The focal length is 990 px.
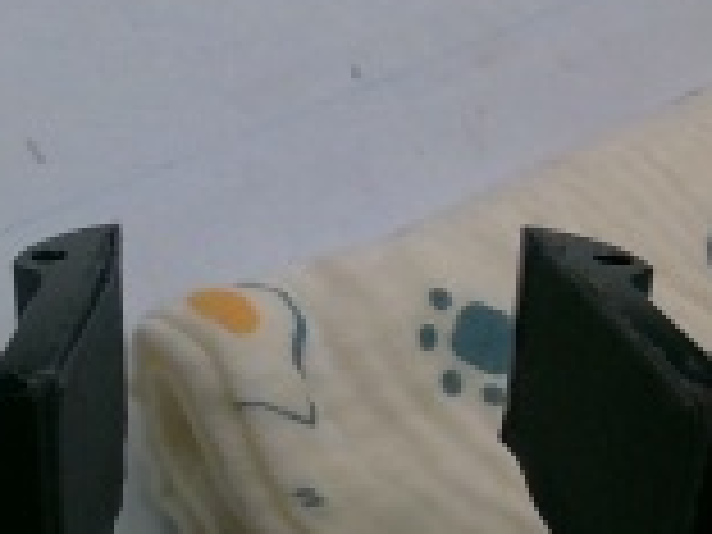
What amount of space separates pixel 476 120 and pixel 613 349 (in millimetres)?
119

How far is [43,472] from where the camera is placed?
6.9 cm

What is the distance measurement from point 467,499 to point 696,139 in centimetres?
8.6

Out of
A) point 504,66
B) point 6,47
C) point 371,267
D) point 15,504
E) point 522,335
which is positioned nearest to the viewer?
point 15,504

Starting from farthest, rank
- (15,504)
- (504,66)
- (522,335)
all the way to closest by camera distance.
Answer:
(504,66)
(522,335)
(15,504)

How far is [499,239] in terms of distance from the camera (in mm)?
149

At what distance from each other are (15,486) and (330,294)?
0.226 feet

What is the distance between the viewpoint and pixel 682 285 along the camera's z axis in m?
0.15

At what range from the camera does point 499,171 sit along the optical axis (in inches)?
7.44

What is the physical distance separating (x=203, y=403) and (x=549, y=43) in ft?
0.44

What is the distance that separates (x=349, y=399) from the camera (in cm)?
12.4

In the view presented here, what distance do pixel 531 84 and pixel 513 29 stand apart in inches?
0.67

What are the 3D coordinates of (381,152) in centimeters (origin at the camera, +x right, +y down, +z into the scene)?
(0.4, -2.1, 18.2)

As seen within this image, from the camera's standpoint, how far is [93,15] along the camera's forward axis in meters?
0.18

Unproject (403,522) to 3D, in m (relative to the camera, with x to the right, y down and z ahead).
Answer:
(0.005, 0.028, 0.112)

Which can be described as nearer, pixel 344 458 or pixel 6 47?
pixel 344 458

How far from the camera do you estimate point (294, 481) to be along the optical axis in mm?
111

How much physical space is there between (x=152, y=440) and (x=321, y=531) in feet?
0.10

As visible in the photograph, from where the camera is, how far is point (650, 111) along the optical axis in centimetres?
21.4

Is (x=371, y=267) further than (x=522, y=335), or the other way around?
(x=371, y=267)

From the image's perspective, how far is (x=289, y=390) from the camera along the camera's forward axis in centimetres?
11.9

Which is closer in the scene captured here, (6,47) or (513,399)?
(513,399)

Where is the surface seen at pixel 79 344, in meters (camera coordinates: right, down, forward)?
(-0.022, 0.006, 0.076)
